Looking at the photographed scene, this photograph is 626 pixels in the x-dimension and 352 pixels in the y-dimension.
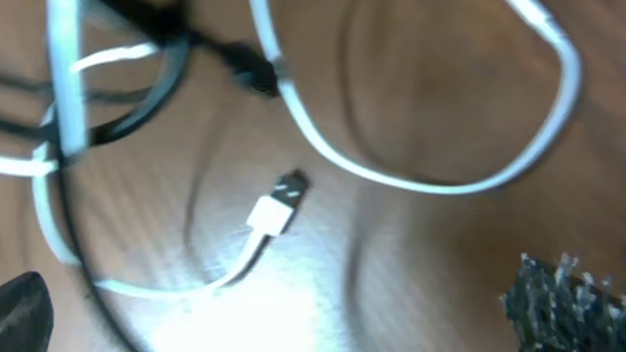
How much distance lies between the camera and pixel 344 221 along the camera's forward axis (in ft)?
0.637

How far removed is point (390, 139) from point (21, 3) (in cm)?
26.3

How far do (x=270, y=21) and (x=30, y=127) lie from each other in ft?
0.542

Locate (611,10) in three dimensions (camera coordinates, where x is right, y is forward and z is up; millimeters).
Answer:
(107, 173, 60)

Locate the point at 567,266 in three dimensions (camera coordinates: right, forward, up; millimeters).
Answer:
(86, 168, -31)

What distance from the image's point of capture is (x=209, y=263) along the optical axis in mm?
211

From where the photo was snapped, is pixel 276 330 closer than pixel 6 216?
Yes

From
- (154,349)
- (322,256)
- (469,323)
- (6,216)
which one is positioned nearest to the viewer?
(469,323)

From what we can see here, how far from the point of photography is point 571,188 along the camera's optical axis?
17.0 centimetres

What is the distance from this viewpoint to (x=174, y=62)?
233 mm

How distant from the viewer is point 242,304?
0.669 feet

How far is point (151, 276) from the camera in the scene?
0.725 feet

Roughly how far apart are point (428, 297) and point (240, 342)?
0.270ft

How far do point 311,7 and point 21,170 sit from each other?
0.197 m

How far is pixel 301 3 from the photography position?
0.698 feet

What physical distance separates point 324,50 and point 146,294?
5.70 inches

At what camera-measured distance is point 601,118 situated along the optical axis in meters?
0.170

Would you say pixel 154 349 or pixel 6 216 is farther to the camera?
pixel 6 216

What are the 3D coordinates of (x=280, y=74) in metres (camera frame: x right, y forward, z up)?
(-0.015, 0.212, 0.048)

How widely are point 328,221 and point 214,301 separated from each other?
0.214 ft

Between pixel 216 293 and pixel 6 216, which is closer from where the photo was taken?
pixel 216 293

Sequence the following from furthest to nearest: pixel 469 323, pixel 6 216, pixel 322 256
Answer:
pixel 6 216
pixel 322 256
pixel 469 323

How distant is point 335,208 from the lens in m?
0.196
